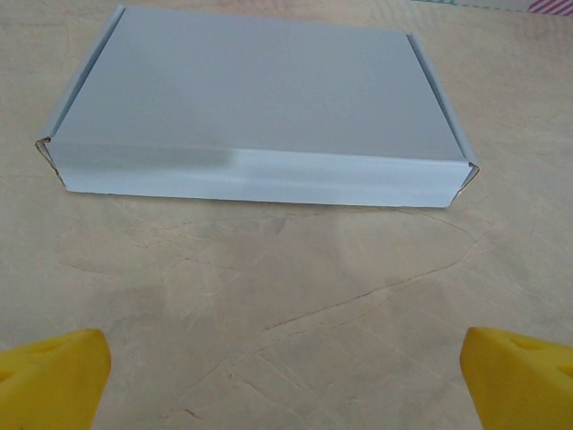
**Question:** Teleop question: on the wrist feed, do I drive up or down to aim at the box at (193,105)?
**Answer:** Up

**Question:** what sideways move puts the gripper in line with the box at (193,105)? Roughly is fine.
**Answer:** Left: 44 mm

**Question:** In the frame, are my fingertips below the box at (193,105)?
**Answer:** Yes

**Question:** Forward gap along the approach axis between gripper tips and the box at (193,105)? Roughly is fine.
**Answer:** 113 mm

